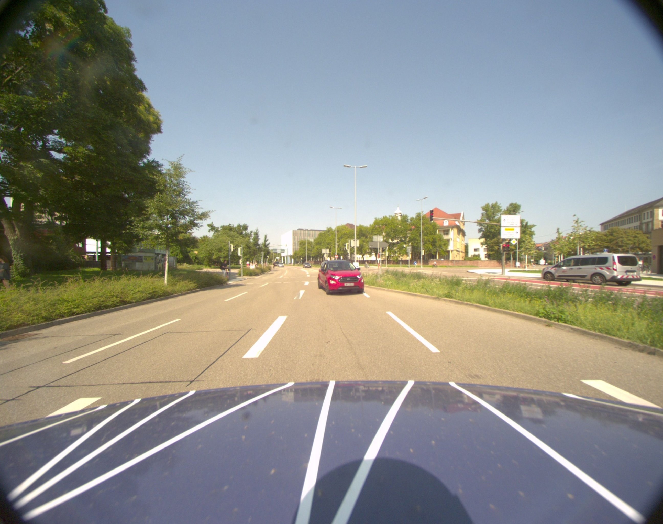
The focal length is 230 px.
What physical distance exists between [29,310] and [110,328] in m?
1.93

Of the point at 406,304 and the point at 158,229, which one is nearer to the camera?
the point at 406,304

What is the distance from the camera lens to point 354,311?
7.88m

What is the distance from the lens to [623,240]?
73.8m

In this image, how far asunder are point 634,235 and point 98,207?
124 metres

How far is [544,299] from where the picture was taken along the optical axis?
6.54 m

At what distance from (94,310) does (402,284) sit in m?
13.1

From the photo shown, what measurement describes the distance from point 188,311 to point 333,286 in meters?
5.59

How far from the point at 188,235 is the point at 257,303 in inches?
235

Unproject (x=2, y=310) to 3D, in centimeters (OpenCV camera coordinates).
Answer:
(-793, 111, 560)

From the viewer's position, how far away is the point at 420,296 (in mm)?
9712

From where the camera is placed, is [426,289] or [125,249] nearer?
[426,289]

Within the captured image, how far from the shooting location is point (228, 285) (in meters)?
17.7

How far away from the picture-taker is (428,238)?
254 feet

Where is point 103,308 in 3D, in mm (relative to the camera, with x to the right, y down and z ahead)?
(-7599, 1443, 7723)

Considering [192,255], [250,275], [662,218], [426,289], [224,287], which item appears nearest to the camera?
[426,289]

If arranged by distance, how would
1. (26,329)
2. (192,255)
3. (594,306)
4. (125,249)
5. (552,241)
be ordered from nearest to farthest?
(594,306) → (26,329) → (125,249) → (552,241) → (192,255)

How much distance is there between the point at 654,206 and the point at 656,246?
87.3m

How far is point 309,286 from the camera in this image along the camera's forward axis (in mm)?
15316

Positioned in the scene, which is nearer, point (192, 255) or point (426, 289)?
point (426, 289)

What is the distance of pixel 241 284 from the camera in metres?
17.8

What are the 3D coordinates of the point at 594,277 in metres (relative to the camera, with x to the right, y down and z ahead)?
(15.30, 0.73, 13.60)

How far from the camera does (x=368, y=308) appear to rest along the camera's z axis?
830 centimetres
